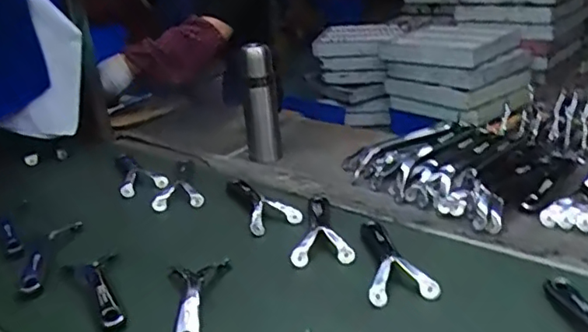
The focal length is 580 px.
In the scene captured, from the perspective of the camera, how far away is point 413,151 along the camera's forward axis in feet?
3.548

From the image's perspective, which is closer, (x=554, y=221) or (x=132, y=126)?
(x=554, y=221)

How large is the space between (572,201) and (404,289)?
13.03 inches

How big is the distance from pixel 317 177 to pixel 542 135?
648 mm

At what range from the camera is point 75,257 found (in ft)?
2.872

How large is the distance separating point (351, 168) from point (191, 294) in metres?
0.436

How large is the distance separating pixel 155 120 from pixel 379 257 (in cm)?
97.4

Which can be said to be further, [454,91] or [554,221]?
[454,91]

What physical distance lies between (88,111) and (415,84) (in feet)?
6.215

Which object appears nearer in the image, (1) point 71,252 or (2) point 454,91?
(1) point 71,252

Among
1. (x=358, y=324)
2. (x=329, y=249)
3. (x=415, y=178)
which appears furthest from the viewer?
(x=415, y=178)

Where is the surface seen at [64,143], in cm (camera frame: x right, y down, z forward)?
(-51.9, -5.0, 131.8)

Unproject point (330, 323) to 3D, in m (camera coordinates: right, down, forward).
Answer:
(0.045, 0.195, 0.726)

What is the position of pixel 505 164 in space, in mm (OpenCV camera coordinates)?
(352, -3, 973)

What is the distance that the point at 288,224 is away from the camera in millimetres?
944

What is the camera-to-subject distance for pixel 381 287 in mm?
745

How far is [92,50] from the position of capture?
1.481m

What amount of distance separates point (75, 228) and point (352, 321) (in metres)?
0.534

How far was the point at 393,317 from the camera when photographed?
71.9 cm

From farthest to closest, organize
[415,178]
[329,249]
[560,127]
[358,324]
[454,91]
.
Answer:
[454,91], [560,127], [415,178], [329,249], [358,324]

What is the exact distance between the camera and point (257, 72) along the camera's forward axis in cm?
113.3

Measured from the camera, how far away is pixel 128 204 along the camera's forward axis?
1.118 metres

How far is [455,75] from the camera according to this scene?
107.11 inches
